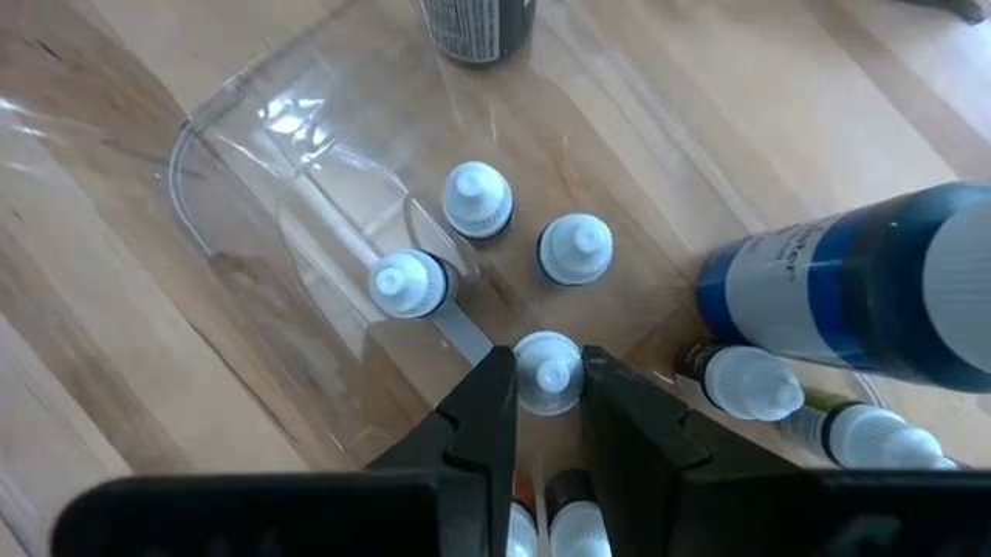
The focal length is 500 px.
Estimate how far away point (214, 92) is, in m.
0.165
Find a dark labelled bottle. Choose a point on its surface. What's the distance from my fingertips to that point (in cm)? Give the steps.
Where the fingertips would meet: at (552, 364), depth ≈ 10.9 cm
Dark labelled bottle: at (480, 30), depth ≈ 13.7 cm
Ahead = object depth − fingertip depth = 13.7 − 10.9 = 2.8 cm
Right of the fingertips ≈ -1.7 cm
Down from the fingertips ≈ -8.7 cm
Distance = √(ahead² + right² + down²) = √(2.8² + (-1.7)² + (-8.7)²) = 9.3 cm
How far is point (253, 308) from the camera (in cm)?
16.2
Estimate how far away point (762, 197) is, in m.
0.163
